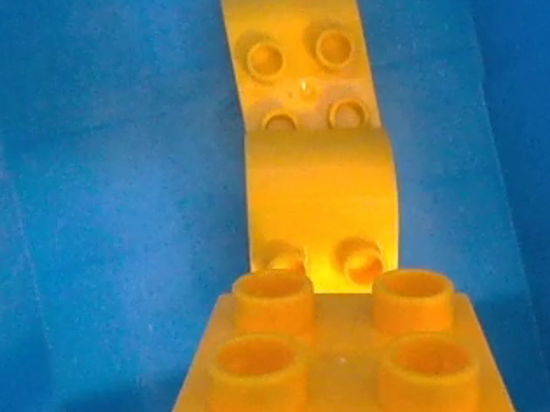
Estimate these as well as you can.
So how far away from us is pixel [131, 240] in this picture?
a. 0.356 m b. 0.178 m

b. 0.178 m

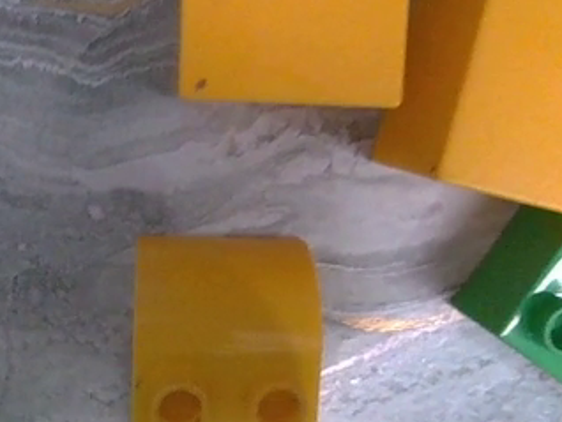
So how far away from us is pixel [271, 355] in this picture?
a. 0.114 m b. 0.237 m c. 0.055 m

a. 0.114 m

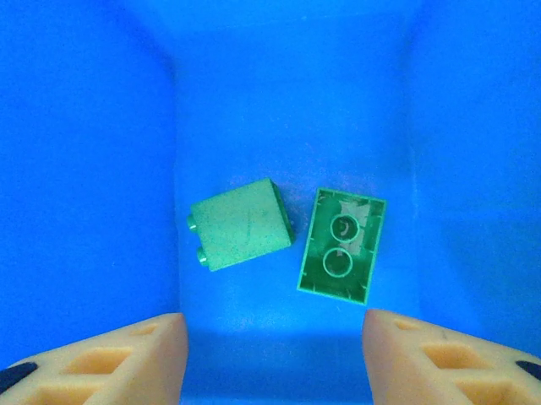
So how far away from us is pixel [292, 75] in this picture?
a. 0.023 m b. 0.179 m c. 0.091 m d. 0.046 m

b. 0.179 m

